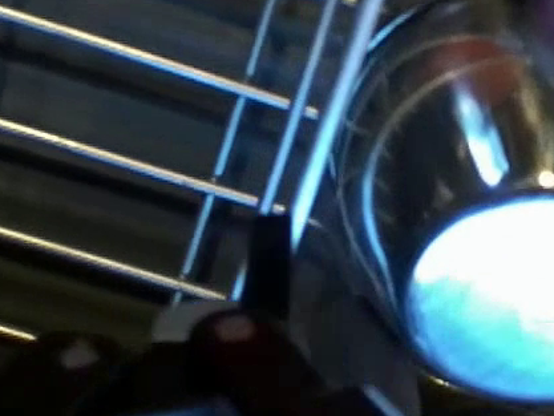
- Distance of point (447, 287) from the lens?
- approx. 183mm
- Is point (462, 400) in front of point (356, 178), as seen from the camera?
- no
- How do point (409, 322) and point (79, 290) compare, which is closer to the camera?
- point (409, 322)
